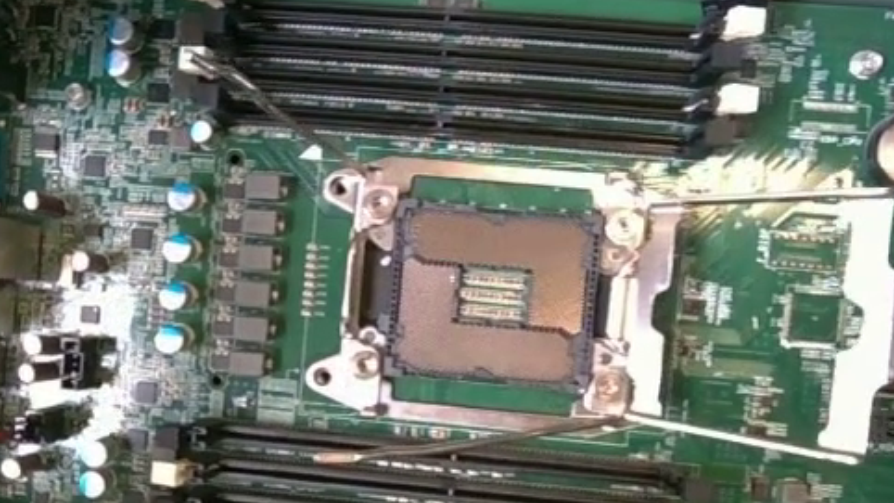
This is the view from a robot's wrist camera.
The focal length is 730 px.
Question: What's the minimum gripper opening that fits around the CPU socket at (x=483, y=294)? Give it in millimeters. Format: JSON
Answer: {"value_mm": 58}

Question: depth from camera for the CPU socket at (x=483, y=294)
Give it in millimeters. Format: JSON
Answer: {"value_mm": 213}

